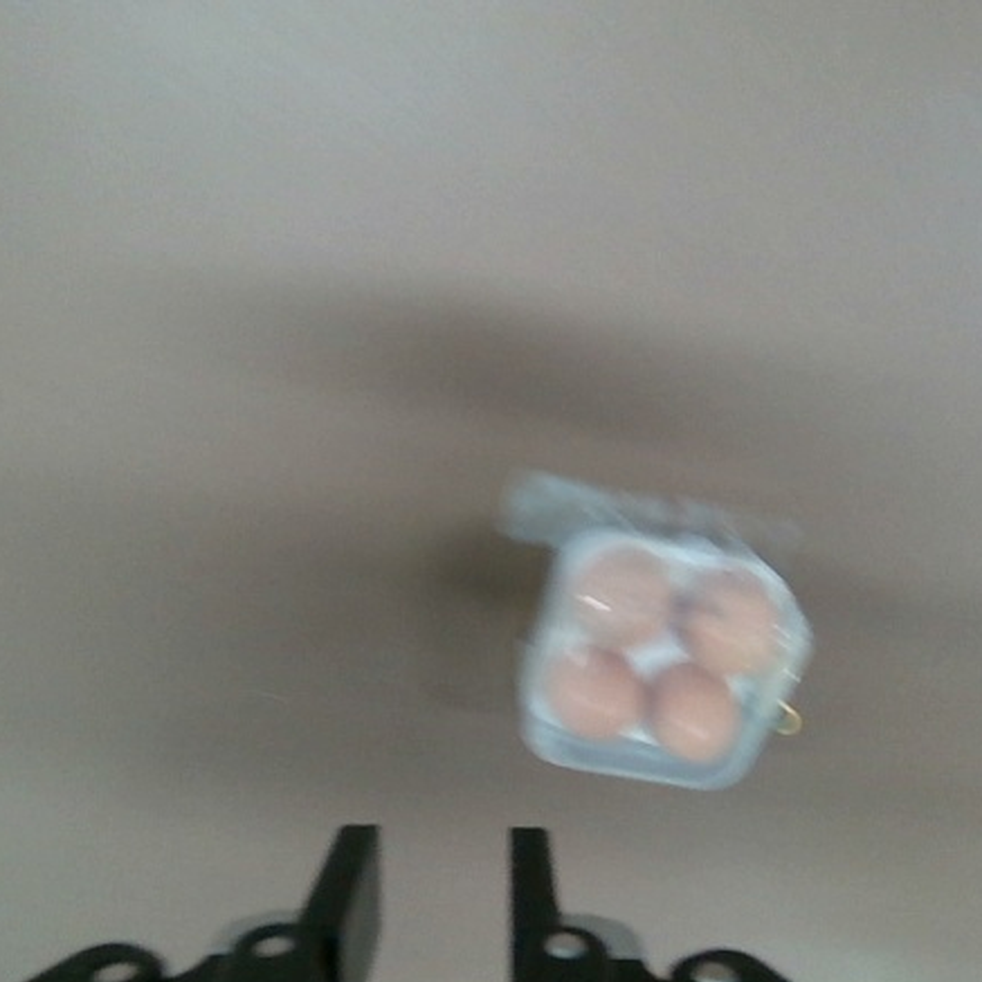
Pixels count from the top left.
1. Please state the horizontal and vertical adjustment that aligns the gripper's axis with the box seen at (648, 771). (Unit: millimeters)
Right 78 mm; down 59 mm.
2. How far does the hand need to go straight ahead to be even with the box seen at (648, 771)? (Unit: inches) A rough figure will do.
9 in.
